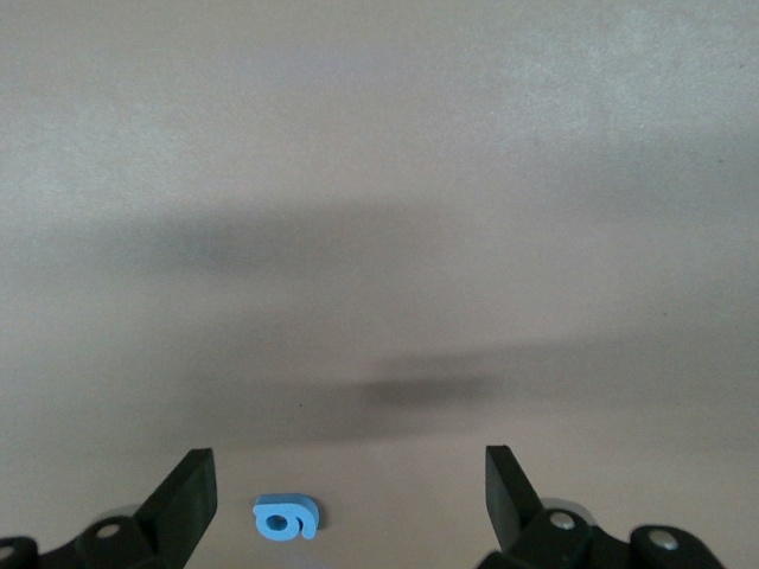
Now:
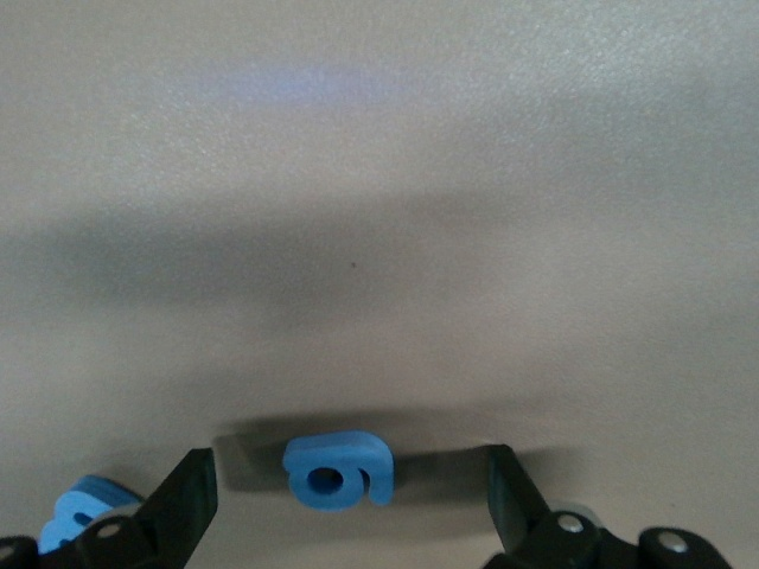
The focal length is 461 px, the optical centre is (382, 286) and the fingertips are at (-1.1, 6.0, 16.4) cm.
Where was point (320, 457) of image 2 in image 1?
[275, 509]
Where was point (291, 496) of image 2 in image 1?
[256, 528]
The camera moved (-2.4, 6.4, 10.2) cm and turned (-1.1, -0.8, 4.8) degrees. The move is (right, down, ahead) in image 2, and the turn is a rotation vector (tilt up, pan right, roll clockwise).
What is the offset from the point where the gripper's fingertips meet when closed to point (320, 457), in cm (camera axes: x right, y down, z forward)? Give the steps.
In image 1: (275, 509)
Lens distortion: too large to triangulate
Depth by eye ≈ 13.7 cm
Right of the camera = (x - centre x) * depth / focal length = (320 - 382) * 13.7 / 461 = -1.8 cm
Down from the camera = (y - centre y) * depth / focal length = (457 - 286) * 13.7 / 461 = 5.1 cm
Offset = (right, down, depth) - fingertips = (-1.8, 5.1, 13.7) - (-1.1, 6.0, 16.4) = (-0.7, -0.9, -2.7) cm
If I closed now, would that point be between the fingertips? maybe
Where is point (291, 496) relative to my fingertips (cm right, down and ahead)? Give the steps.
In image 1: (256, 528)
Lens distortion: small, but there's too little parallax to triangulate reliably
Depth by eye ≈ 15.2 cm
Right of the camera = (x - centre x) * depth / focal length = (291 - 382) * 15.2 / 461 = -3.0 cm
Down from the camera = (y - centre y) * depth / focal length = (496 - 286) * 15.2 / 461 = 6.9 cm
Offset = (right, down, depth) - fingertips = (-3.0, 6.9, 15.2) - (-1.1, 6.0, 16.4) = (-1.9, 0.9, -1.2) cm
If I closed now, would that point be between the fingertips? yes
